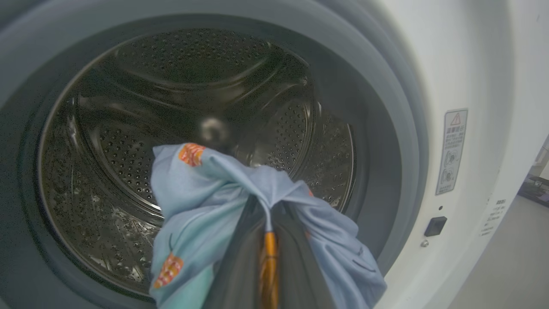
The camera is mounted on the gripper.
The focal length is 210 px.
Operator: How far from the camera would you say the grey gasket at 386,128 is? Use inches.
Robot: 6.0 in
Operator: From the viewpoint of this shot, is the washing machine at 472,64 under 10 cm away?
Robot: no
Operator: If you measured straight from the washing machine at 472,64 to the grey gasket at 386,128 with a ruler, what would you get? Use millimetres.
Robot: 76 mm
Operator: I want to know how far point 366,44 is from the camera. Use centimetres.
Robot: 11.3 cm
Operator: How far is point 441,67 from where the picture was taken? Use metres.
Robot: 0.138 m
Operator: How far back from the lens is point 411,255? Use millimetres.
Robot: 214 mm
